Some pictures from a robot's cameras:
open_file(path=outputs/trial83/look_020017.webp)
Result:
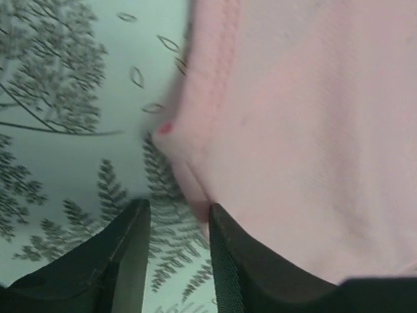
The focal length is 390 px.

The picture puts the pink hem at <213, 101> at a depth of 5.3 in.
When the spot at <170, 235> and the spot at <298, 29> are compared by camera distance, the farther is the spot at <170, 235>.
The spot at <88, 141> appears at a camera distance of 5.0 in.
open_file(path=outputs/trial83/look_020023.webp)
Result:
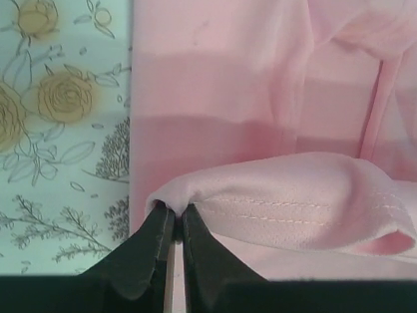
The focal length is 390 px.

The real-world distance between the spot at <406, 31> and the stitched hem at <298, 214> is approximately 4.9 in.
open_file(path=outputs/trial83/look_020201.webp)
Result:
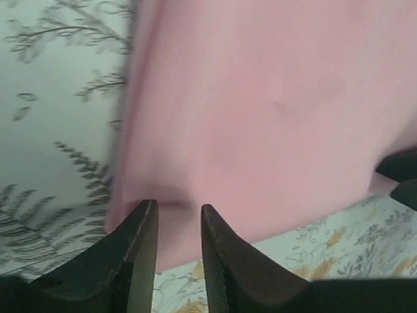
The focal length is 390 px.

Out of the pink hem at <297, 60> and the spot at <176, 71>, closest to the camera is the spot at <176, 71>.
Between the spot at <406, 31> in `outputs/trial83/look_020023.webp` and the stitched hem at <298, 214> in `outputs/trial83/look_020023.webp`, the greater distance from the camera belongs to the spot at <406, 31> in `outputs/trial83/look_020023.webp`.
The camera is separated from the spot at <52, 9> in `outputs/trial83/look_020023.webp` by 6.9 in.
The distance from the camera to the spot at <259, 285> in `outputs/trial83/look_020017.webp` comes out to 2.8 in.
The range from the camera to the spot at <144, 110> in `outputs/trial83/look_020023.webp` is 8.1 in.
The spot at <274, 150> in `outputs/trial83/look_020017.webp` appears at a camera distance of 6.2 in.
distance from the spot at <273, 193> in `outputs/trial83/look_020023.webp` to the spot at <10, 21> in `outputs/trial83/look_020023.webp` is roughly 5.6 in
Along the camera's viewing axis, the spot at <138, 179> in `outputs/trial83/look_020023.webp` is 8.7 in out.
